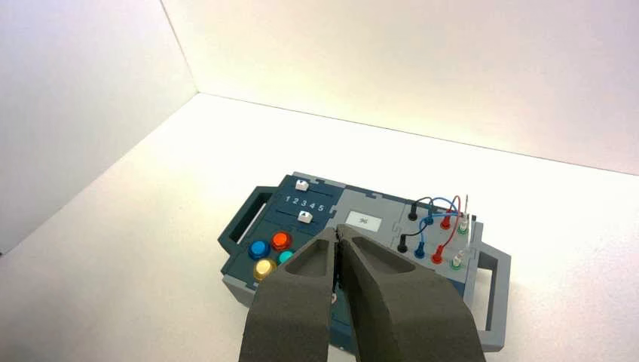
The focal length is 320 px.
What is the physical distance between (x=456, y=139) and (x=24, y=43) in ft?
2.757

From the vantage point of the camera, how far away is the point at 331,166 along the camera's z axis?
0.674 meters

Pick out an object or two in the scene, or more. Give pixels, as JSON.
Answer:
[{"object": "green button", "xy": [285, 257]}]

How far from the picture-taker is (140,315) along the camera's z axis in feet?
1.662

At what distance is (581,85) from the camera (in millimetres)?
496

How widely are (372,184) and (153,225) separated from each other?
0.441 meters

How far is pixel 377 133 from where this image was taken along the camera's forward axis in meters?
0.723

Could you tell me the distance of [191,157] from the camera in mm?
761

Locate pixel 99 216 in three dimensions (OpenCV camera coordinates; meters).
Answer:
(-0.464, 0.073, 0.676)

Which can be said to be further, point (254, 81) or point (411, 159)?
point (254, 81)

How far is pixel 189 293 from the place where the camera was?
0.519 meters

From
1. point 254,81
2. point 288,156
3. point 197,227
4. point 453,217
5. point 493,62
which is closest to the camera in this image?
point 453,217

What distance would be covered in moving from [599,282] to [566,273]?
3.8cm

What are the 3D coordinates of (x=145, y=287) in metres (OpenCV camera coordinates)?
(-0.290, 0.179, 0.539)

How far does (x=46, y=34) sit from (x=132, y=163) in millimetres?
302

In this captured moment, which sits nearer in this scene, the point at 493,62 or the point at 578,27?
the point at 578,27

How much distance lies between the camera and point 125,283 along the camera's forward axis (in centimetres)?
55.1

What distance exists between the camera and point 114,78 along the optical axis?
0.738m
